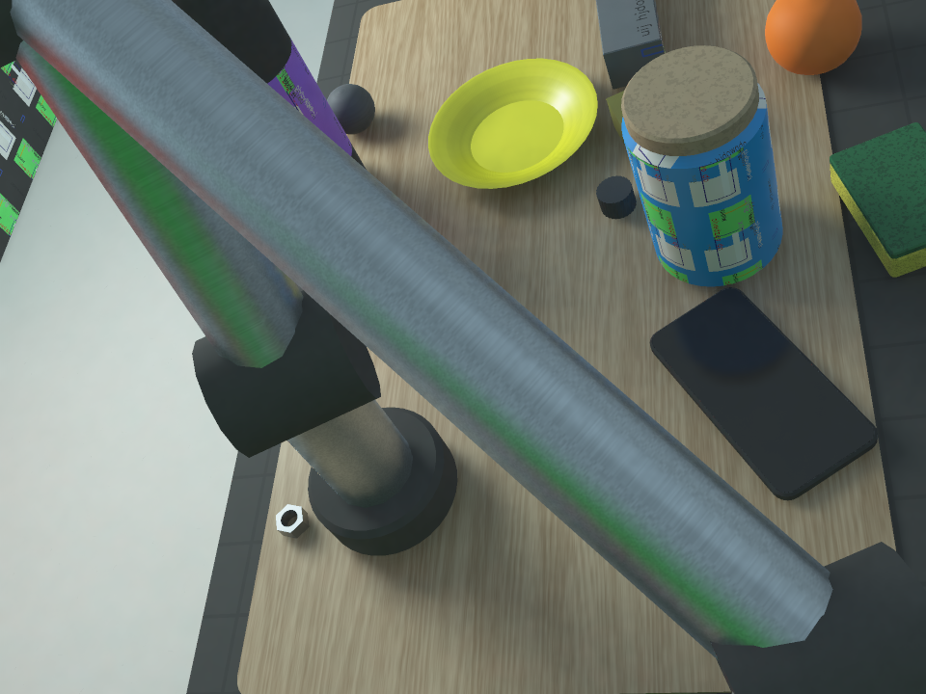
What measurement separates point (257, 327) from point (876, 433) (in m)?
0.362

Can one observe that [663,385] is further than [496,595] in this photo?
Yes

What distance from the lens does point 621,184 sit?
77.9cm

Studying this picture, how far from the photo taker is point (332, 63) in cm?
100.7

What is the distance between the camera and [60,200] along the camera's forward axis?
2242 mm

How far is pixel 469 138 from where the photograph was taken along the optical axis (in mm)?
878

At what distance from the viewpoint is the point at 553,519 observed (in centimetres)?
66.9

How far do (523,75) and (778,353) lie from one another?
0.346 metres

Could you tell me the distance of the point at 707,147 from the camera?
2.024ft

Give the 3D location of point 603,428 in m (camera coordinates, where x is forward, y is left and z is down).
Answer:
(0.408, -0.054, 0.031)

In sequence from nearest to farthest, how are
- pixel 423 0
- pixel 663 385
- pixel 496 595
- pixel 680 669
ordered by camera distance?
1. pixel 680 669
2. pixel 496 595
3. pixel 663 385
4. pixel 423 0

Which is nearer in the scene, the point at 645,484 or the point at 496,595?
the point at 645,484

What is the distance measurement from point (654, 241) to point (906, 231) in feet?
0.519

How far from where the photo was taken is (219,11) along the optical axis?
72.2 centimetres

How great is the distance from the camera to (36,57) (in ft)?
1.537

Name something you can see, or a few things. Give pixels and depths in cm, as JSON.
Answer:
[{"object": "jar", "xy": [703, 164], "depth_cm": 62.3}, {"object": "phone", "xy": [763, 393], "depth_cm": 66.1}]

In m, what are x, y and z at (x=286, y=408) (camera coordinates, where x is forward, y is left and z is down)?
(0.567, 0.094, 0.033)

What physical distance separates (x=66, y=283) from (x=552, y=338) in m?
1.852
